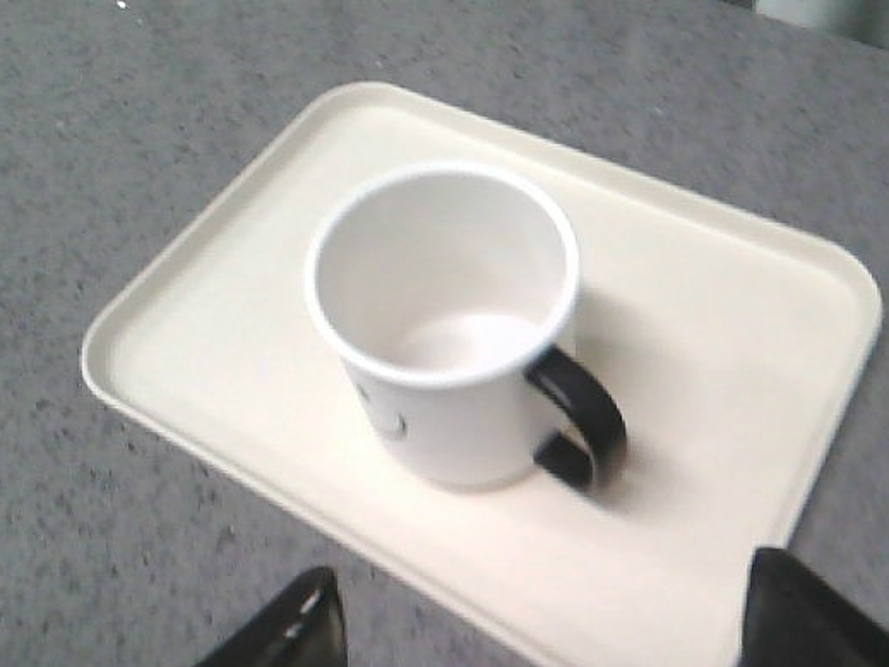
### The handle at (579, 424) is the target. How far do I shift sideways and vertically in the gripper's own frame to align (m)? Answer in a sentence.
Aligning the claw with the handle at (579, 424) in the gripper frame takes 0.010 m to the right and 0.039 m down.

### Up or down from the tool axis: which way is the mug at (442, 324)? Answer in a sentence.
To aim directly at the mug at (442, 324), the end effector must shift, in its own frame, down.

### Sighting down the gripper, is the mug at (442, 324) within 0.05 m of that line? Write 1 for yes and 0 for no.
0

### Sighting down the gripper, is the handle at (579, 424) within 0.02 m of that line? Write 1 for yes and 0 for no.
0

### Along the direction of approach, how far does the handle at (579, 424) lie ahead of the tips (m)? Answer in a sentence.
The approach-axis offset between the TCP and the handle at (579, 424) is 0.165 m.

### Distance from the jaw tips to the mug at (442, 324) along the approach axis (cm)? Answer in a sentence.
Depth-wise, along the approach, the mug at (442, 324) lies in front of the fingers by 27.5 cm.

